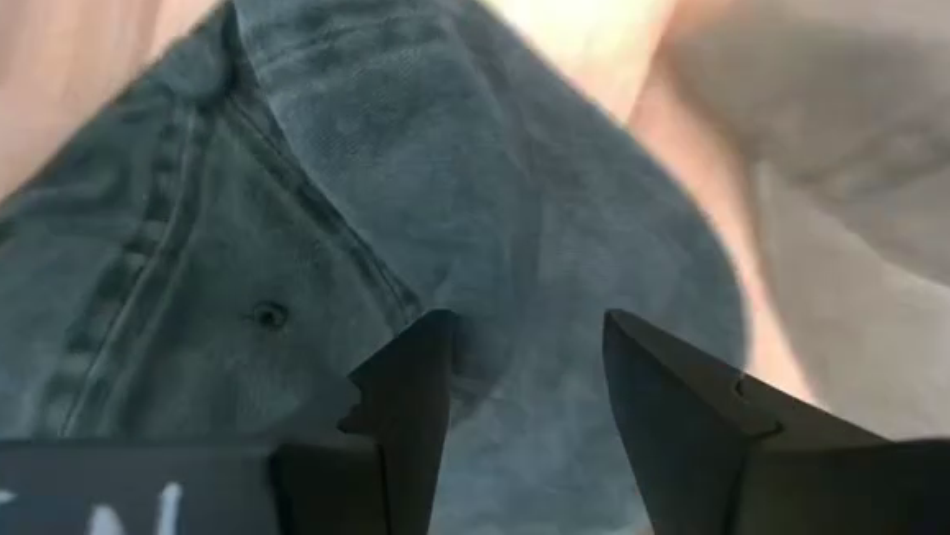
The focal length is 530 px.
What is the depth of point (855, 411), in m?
0.204
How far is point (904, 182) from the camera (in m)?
0.178
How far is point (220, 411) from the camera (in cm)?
14.5
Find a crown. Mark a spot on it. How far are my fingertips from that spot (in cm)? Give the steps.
Where the fingertips would meet: at (531, 338), depth ≈ 11.0 cm
Crown: at (527, 338), depth ≈ 14.0 cm
Forward = object depth − fingertip depth = 14.0 − 11.0 = 3.0 cm
Right of the fingertips ≈ 0.2 cm
Down from the fingertips ≈ 0.6 cm
Total distance = √(forward² + right² + down²) = √(3.0² + 0.2² + 0.6²) = 3.1 cm
